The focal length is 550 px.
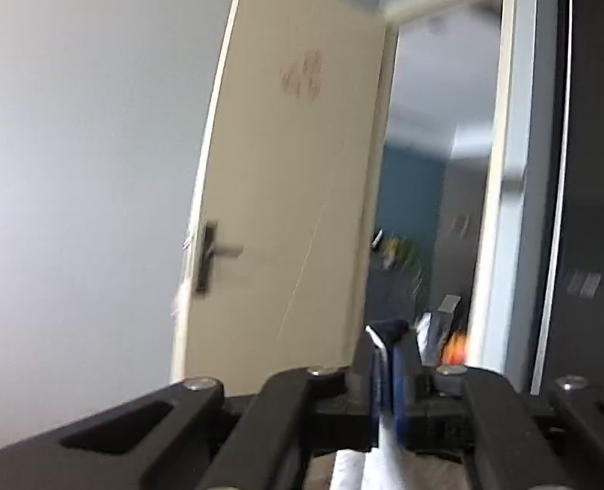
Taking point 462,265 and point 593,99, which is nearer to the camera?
point 593,99

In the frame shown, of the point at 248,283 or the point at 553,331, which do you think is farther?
the point at 248,283

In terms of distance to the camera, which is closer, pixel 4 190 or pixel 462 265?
pixel 4 190

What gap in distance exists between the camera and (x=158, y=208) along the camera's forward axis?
1982 millimetres

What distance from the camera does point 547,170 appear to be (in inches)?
61.67

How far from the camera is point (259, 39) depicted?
6.235 feet

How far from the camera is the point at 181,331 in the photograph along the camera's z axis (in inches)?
75.77

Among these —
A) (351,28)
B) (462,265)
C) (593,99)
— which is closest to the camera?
(593,99)

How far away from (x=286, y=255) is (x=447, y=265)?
3.132m

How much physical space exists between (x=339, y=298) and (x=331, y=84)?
33.10 inches

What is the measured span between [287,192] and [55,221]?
855 mm

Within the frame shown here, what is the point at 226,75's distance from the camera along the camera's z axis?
1.851m

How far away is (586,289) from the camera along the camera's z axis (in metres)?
1.429

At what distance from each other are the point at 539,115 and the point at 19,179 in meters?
1.736

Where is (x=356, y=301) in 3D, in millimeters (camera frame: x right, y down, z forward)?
(222, 231, 2293)

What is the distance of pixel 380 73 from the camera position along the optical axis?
2.234 m

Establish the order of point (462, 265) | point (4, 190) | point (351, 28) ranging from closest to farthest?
point (4, 190) < point (351, 28) < point (462, 265)

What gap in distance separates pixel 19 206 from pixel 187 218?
624 millimetres

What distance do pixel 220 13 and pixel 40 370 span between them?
4.871 ft

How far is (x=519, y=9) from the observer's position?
1.610m

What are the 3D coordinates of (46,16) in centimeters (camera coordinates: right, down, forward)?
(-95.4, -78.8, 175.2)

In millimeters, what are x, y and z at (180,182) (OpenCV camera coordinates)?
(-448, -220, 2007)

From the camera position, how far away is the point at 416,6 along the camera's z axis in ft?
6.887
